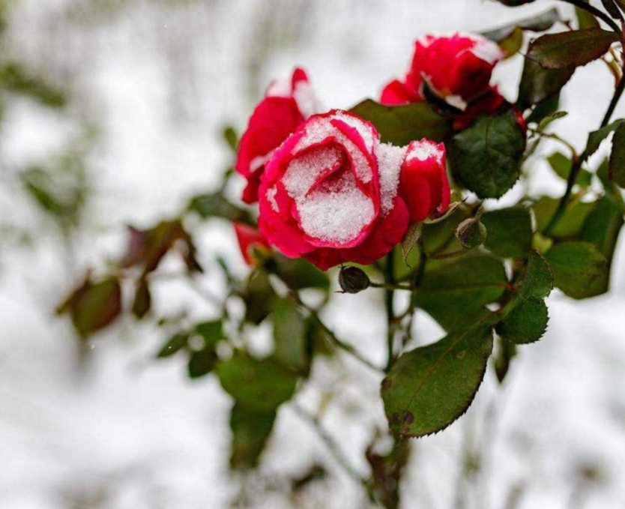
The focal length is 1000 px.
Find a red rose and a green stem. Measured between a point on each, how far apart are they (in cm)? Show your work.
Red rose: pixel (336, 193), depth ≈ 29.7 cm
Green stem: pixel (582, 160), depth ≈ 32.9 cm
Offset across the image ≈ 8.3 cm
Depth offset = 32.9 - 29.7 = 3.2 cm
Straight-line distance = √(offset across the image² + depth offset²) = √(8.3² + 3.2²) = 8.9 cm
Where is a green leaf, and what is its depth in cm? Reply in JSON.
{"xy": [435, 382], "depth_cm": 31.0}
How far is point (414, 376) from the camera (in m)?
0.317
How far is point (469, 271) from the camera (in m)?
0.351
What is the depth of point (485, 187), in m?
0.324
